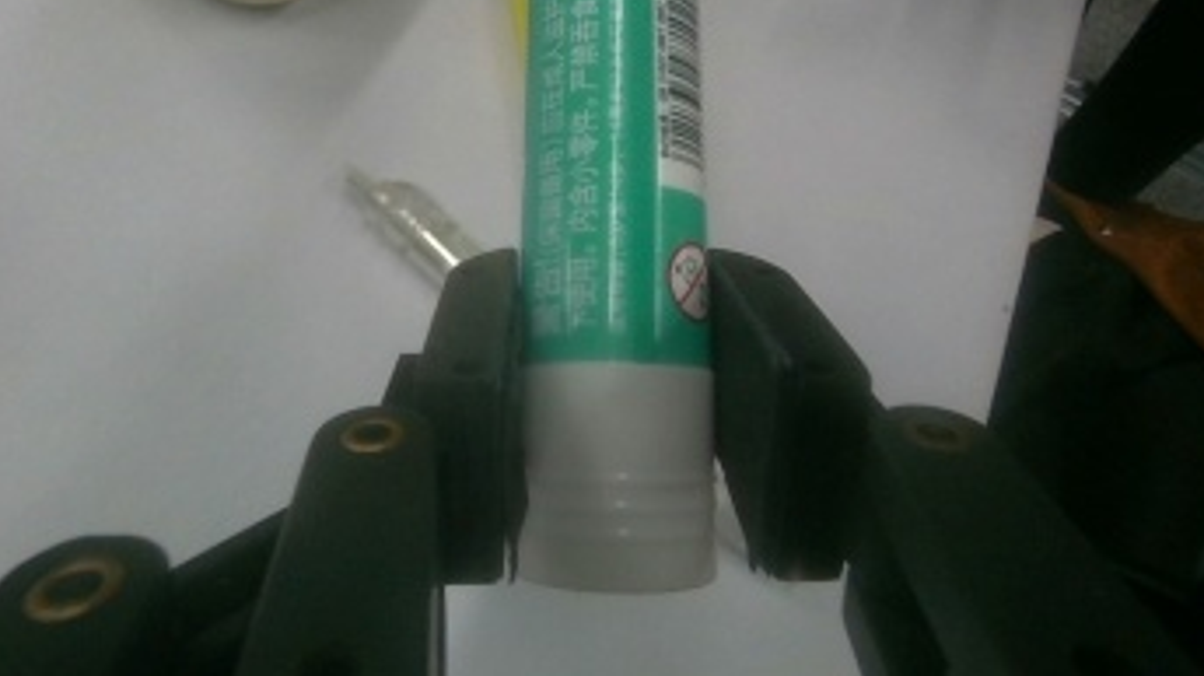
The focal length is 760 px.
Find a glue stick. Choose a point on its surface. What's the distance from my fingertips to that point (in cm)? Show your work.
Where the fingertips would meet: pixel (604, 317), depth ~ 11.4 cm
Glue stick: pixel (617, 408), depth ~ 8.8 cm
Forward = object depth - fingertip depth = 8.8 - 11.4 = -2.6 cm
Right of the fingertips ~ -0.1 cm
Down from the fingertips ~ 0.9 cm
Total distance = sqrt(forward**2 + right**2 + down**2) = sqrt((-2.6)**2 + (-0.1)**2 + 0.9**2) = 2.8 cm
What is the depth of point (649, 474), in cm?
8.7
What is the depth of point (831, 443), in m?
0.075
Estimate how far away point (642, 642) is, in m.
0.170
